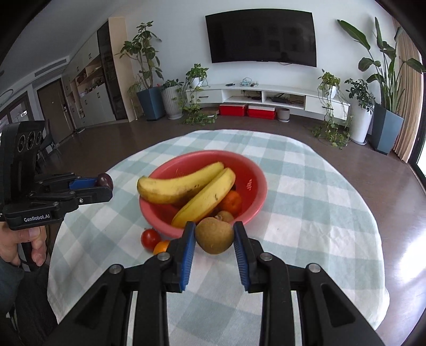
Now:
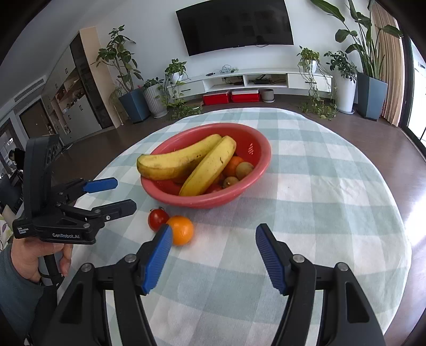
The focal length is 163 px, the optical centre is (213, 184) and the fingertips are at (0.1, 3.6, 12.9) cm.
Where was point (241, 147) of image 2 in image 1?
[240, 181]
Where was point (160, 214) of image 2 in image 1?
[152, 235]
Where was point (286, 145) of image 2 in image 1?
[287, 181]
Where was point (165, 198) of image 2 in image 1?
[157, 224]
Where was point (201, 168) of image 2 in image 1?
[195, 202]
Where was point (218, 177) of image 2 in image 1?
[211, 211]
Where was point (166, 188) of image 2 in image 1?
[161, 211]
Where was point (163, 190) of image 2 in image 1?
[157, 215]
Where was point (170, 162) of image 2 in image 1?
[168, 189]
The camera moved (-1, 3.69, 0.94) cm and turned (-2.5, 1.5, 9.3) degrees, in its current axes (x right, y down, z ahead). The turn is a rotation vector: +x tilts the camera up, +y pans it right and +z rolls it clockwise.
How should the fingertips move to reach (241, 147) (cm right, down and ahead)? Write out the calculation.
In image 1: (240, 181)
Lens distortion: small
With the camera's turn undone = (240, 181) rotated by (2.5, -1.5, -9.3) degrees = (234, 170)
Parallax in y = 170 - 147 = 23 px
Pixels from centre = 170 - 184 = -14 px
Depth = (focal length * move down - pixels from centre * move ahead) / parallax = (163 * 3.69 - (-14) * 0.94) / 23 = (601.47 - (-13.16)) / 23 = 614.63 / 23 = 26.7 cm
Right of the camera ≈ 4.7 cm
Down from the camera ≈ -6.4 cm
Offset = (right, down, depth) - fingertips = (4.7, -6.4, 26.7) - (0.1, 3.6, 12.9) = (4.6, -10.0, 13.8) cm
If I closed now, would that point be between the fingertips? no
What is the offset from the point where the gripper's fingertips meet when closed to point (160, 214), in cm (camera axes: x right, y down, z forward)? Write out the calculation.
In image 1: (152, 235)
Lens distortion: too large to triangulate
Estimated depth ≈ 20.4 cm
Right of the camera ≈ -7.0 cm
Down from the camera ≈ 3.9 cm
Offset = (right, down, depth) - fingertips = (-7.0, 3.9, 20.4) - (0.1, 3.6, 12.9) = (-7.1, 0.3, 7.5) cm
If I closed now, would that point be between the fingertips? no
